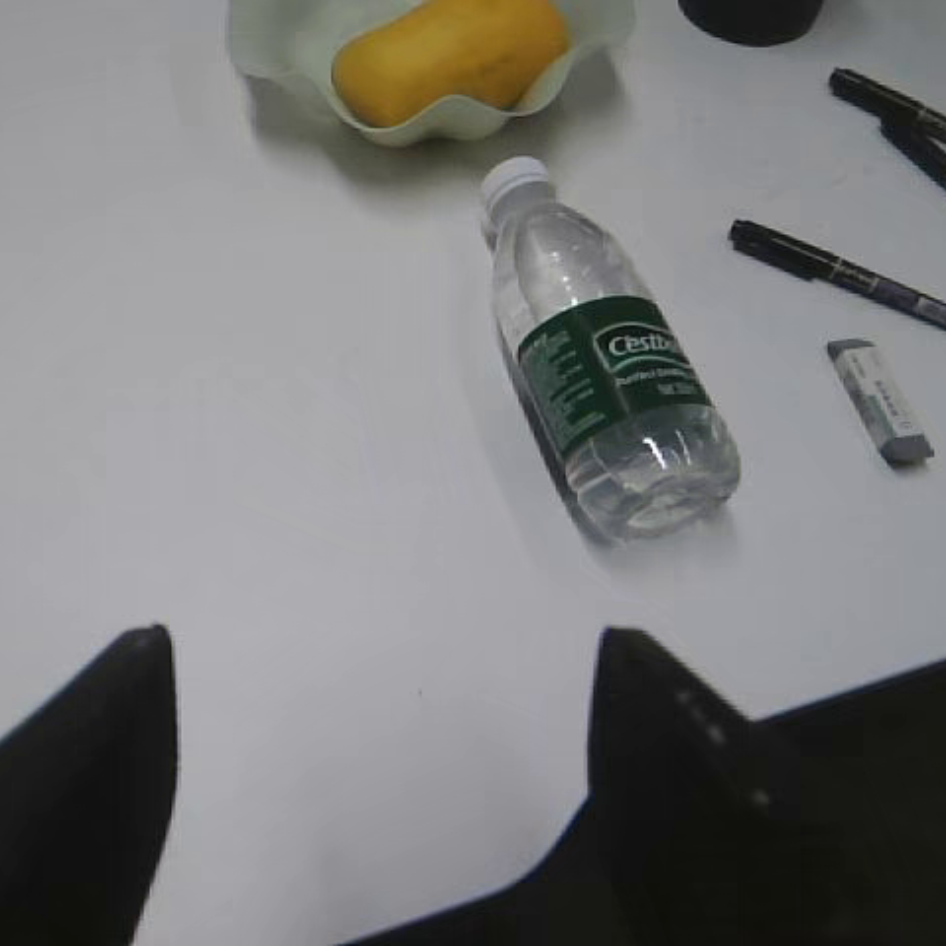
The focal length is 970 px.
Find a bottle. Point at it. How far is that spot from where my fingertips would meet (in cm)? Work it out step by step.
Where the fingertips would meet: at (376, 692), depth ≈ 12.0 cm
Bottle: at (641, 442), depth ≈ 33.9 cm
Forward = object depth - fingertip depth = 33.9 - 12.0 = 21.9 cm
Right of the fingertips ≈ 9.7 cm
Down from the fingertips ≈ -3.0 cm
Straight-line distance = √(forward² + right² + down²) = √(21.9² + 9.7² + (-3.0)²) = 24.1 cm
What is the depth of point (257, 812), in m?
0.32
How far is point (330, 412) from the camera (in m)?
0.41
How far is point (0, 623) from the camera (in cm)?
35.5
